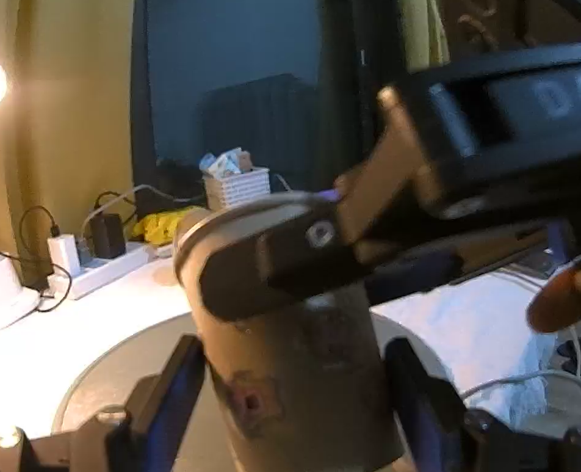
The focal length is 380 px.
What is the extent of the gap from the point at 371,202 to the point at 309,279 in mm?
25

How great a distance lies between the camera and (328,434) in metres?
0.09

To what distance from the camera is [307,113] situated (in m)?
1.23

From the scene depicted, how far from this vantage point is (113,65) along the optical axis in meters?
0.51

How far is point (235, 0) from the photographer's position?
0.84 meters

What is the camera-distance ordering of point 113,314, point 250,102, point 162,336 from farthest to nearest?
point 250,102
point 113,314
point 162,336

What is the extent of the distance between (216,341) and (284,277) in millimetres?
39

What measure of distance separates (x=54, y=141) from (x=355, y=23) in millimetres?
1025

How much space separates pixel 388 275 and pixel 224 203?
1.724 feet

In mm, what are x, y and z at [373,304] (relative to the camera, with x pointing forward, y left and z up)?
(154, -35, -29)

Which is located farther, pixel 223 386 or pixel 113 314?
pixel 113 314

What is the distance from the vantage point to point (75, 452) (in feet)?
0.20

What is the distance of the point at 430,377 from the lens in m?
0.09

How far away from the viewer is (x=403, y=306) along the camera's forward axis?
38.0cm

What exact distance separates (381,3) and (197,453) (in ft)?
4.51

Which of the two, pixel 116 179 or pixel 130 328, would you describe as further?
pixel 116 179

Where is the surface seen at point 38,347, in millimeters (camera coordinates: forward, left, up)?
(337, 284, -121)

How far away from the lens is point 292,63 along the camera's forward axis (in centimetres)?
110.8

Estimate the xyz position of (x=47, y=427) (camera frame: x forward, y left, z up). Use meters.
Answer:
(0.219, 0.190, -0.147)

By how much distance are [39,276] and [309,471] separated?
56.0 centimetres

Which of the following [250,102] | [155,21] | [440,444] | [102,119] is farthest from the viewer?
[250,102]

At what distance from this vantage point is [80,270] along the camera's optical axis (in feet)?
1.63

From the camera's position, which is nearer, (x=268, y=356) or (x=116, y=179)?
(x=268, y=356)
